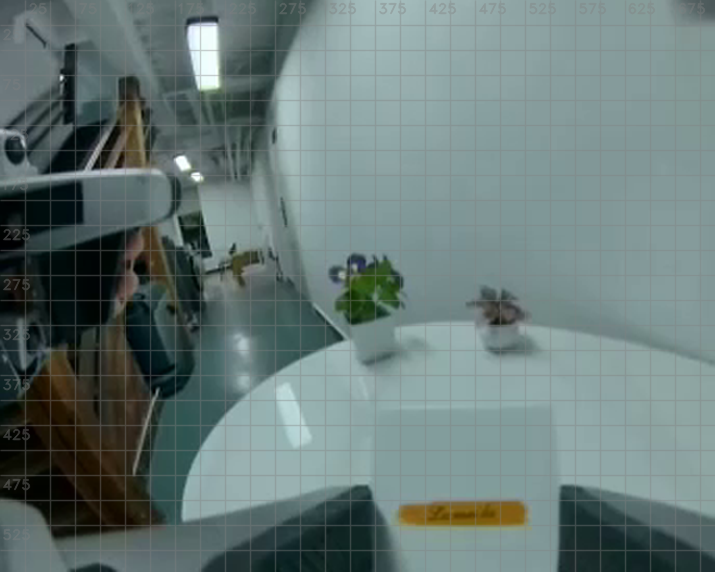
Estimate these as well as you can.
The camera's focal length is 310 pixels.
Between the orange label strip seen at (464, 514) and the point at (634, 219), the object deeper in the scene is the point at (634, 219).
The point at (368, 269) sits 445 mm from the camera.
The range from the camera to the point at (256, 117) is 4015 mm.
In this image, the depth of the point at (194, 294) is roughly 3853 mm.
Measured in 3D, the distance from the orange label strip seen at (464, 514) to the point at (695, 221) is 462 mm.
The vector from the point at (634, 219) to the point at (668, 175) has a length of 82 mm.
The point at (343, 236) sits 1724 mm from the camera.
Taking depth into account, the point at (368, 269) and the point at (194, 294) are 3938 mm apart.
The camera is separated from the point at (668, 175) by 278 mm.
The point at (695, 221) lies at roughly 252 mm from the camera.
